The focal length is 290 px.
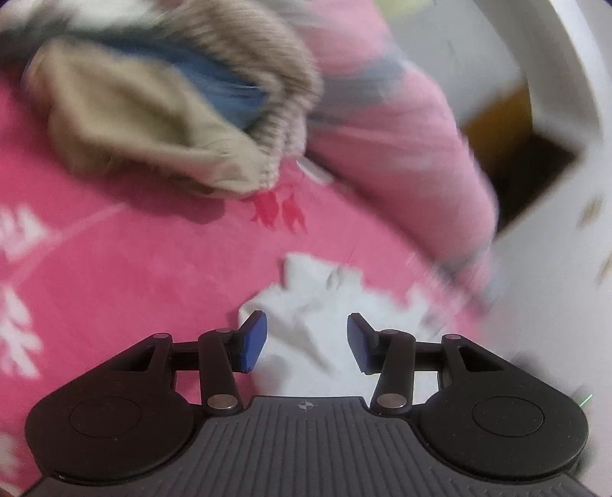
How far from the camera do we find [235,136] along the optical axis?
0.198 metres

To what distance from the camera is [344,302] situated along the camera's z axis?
289 mm

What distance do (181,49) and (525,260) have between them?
2124mm

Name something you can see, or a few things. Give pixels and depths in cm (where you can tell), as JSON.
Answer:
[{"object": "bright pink fleece bedspread", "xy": [114, 267], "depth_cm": 14.5}, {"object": "crumpled white cotton garment", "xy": [325, 306]}]

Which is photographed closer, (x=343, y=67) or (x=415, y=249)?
(x=343, y=67)

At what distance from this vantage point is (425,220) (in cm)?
63.2

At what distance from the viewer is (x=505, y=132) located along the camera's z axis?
1.918m

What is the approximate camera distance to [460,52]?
5.732ft

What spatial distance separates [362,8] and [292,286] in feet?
1.555

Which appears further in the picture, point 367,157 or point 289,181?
point 367,157

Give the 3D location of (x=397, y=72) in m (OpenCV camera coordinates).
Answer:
(0.158, -0.313, 0.414)

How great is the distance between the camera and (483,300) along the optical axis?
3.115ft

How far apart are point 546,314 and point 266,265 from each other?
1.817 meters

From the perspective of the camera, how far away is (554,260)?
1.356 meters

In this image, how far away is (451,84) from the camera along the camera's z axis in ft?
6.269

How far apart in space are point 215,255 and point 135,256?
7.2 cm

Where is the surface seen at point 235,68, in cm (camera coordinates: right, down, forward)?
(-6.5, -16.6, 21.5)
